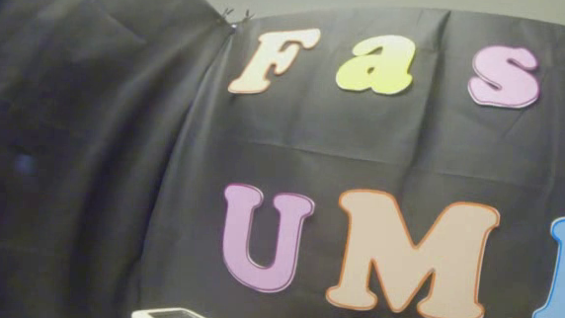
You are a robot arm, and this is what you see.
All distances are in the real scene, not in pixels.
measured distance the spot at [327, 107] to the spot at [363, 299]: 58 centimetres.
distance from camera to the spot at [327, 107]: 86 centimetres.
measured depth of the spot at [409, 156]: 71 centimetres.
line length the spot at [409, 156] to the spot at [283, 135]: 35 centimetres.
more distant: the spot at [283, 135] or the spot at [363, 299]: The spot at [283, 135].
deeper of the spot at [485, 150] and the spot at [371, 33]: The spot at [371, 33].
